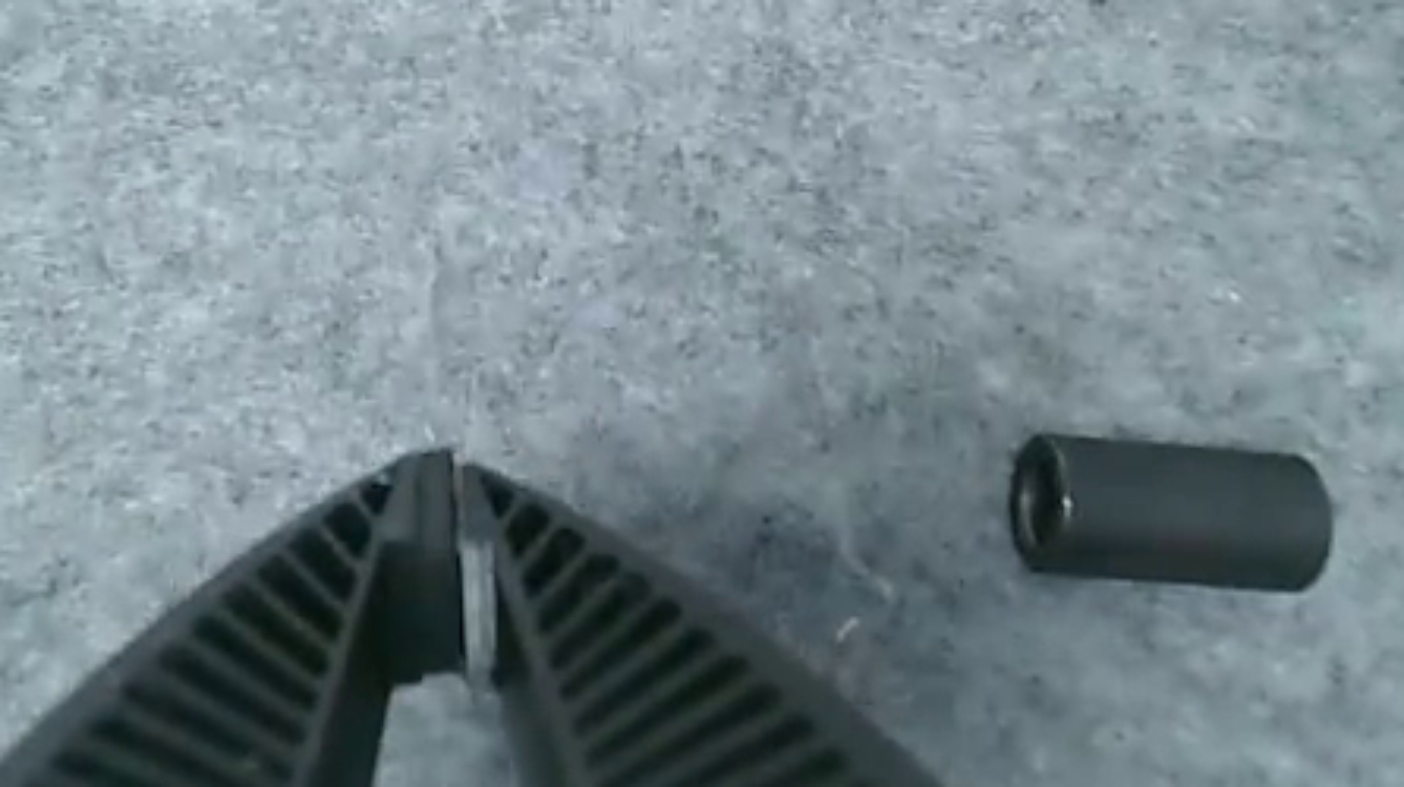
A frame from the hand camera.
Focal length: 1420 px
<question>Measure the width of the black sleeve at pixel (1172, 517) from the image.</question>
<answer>Approximately 17 mm.</answer>
